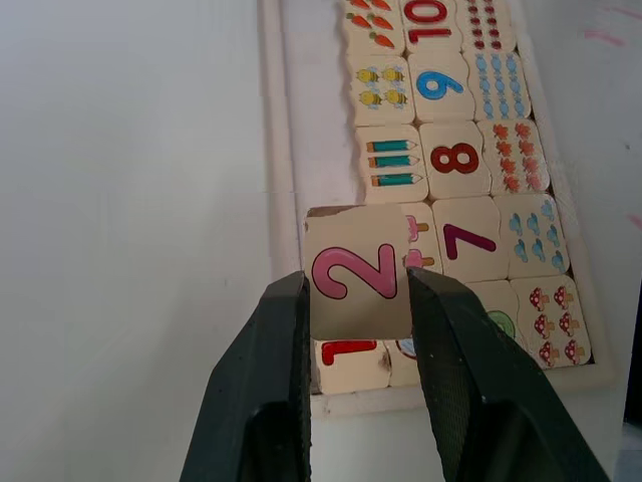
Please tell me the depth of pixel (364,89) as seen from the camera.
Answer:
17.7 centimetres.
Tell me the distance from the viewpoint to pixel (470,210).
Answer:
16.6 centimetres.
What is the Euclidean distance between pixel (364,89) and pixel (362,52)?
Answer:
2.0 centimetres.
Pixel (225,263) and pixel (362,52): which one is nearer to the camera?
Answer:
Pixel (225,263).
